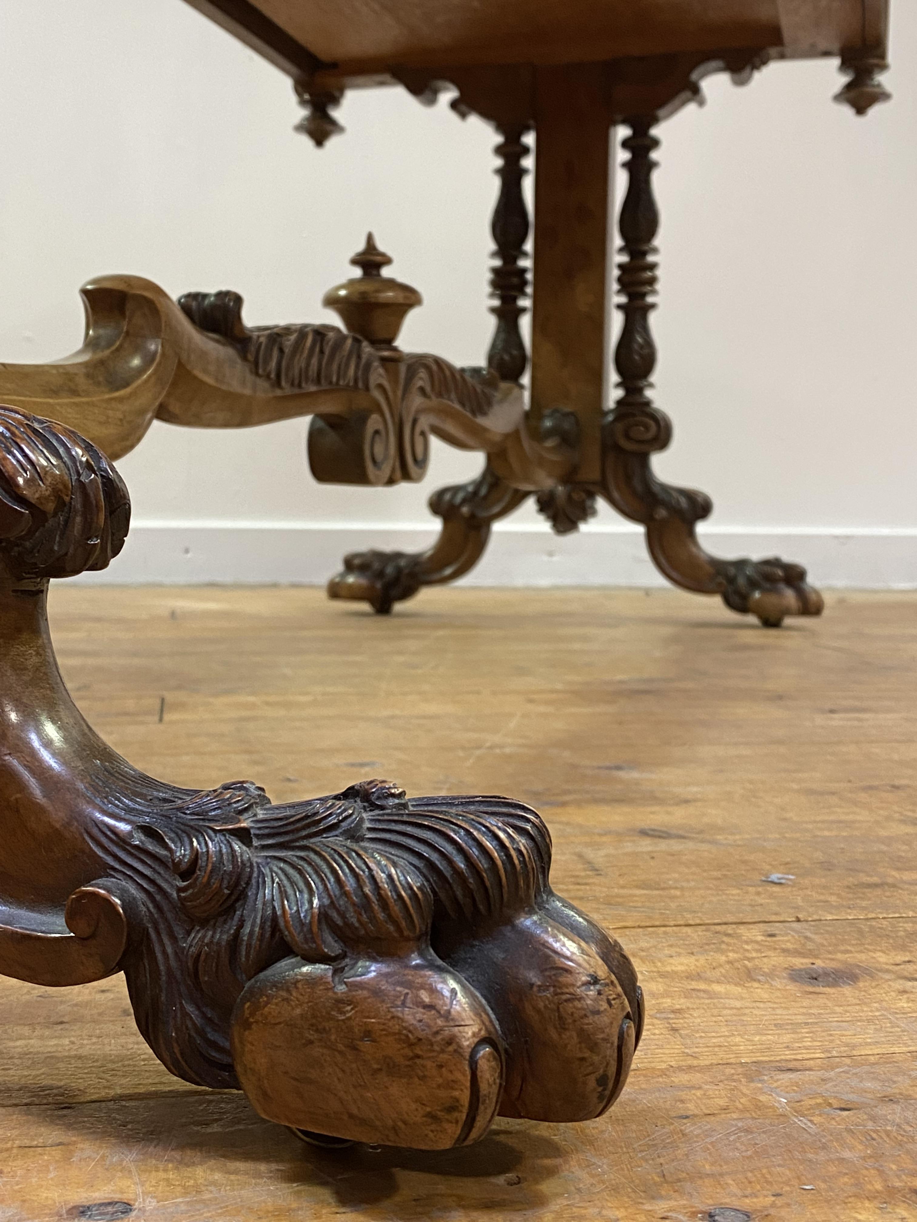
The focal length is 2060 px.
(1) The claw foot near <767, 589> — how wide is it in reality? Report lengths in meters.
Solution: To fit around the claw foot near <767, 589>, the fingers should spread 0.075 m.
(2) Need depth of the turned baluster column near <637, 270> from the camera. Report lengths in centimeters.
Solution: The range from the camera to the turned baluster column near <637, 270> is 223.1 cm.
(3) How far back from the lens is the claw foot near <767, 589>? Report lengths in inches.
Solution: The range from the camera to the claw foot near <767, 589> is 91.0 in.
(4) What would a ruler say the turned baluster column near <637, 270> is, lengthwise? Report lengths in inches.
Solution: Judging from the image, the turned baluster column near <637, 270> is about 12.4 in long.
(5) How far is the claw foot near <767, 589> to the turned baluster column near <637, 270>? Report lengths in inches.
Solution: A string stretched from the claw foot near <767, 589> to the turned baluster column near <637, 270> would measure 15.1 in.
